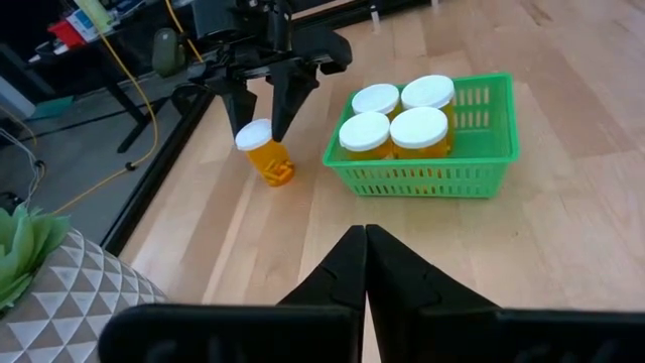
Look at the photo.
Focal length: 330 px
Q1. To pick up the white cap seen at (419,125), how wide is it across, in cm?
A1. From the image, the width of the white cap seen at (419,125) is estimated at 4.4 cm.

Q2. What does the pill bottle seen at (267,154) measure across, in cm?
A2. The pill bottle seen at (267,154) measures 3.6 cm across.

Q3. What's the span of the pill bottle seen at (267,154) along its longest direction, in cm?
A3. Measured along its longest side, the pill bottle seen at (267,154) is about 7.4 cm.

